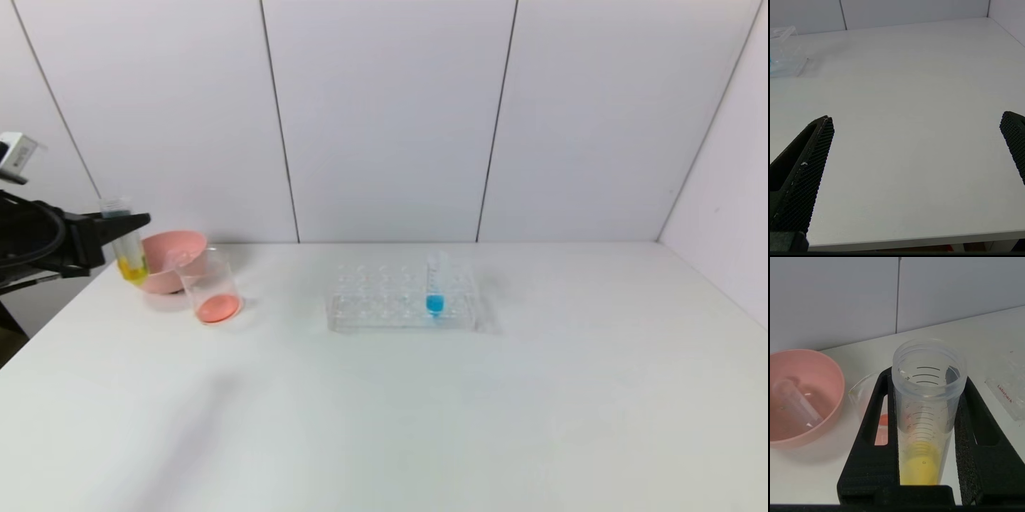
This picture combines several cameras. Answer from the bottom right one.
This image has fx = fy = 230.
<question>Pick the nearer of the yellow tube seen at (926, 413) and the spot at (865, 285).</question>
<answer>yellow tube seen at (926, 413)</answer>
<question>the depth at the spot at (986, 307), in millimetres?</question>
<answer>530</answer>
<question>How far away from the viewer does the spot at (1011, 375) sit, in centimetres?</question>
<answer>42.5</answer>
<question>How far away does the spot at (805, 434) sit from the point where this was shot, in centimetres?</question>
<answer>26.6</answer>
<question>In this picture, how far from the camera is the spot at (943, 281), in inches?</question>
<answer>17.1</answer>
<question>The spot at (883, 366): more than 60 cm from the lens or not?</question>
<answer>nope</answer>
